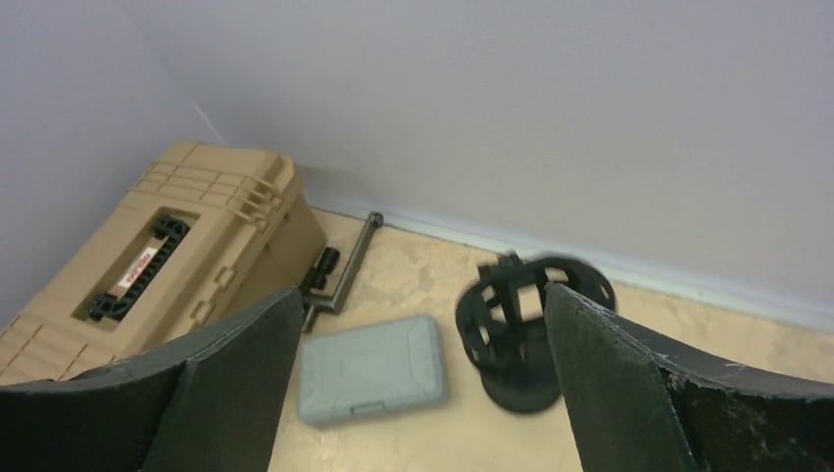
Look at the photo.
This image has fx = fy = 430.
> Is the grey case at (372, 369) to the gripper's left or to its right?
left
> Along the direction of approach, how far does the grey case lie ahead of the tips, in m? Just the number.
0.179
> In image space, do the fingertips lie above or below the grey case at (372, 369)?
above
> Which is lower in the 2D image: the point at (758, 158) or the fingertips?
the fingertips
